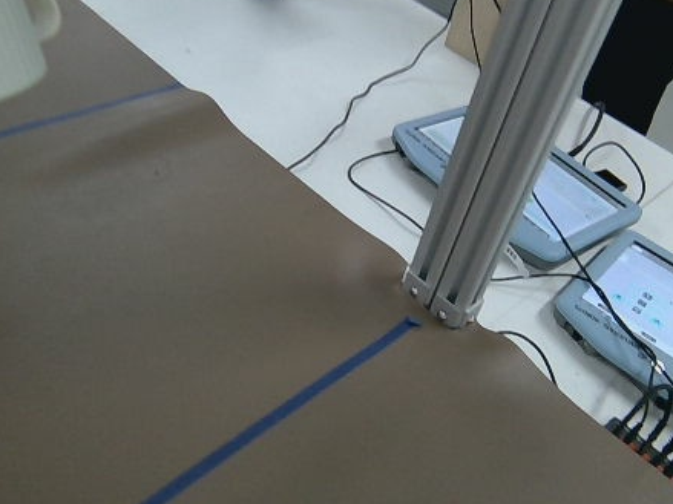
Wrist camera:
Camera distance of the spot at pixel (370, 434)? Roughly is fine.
roughly 51 centimetres
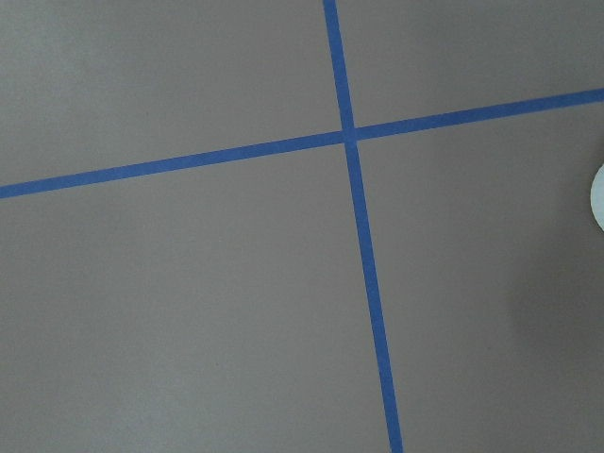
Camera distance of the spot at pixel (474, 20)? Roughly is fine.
roughly 34 centimetres
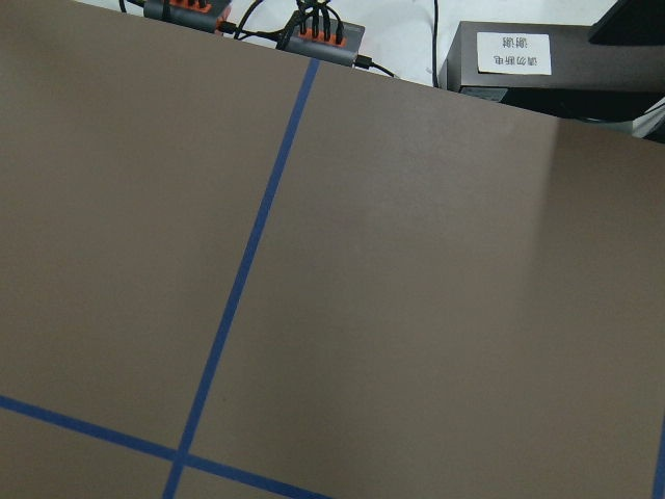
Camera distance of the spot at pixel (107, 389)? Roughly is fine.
roughly 43 centimetres
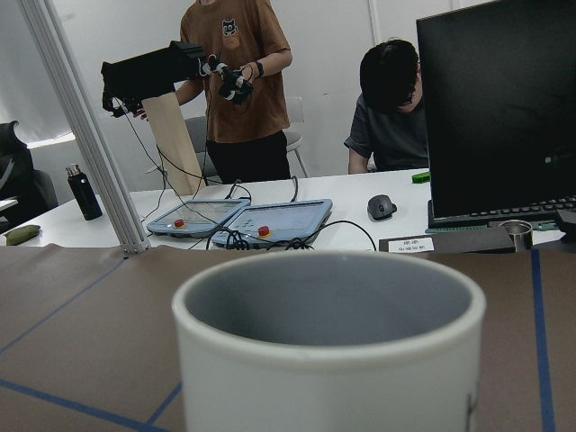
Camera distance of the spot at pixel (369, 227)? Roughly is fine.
roughly 104 centimetres
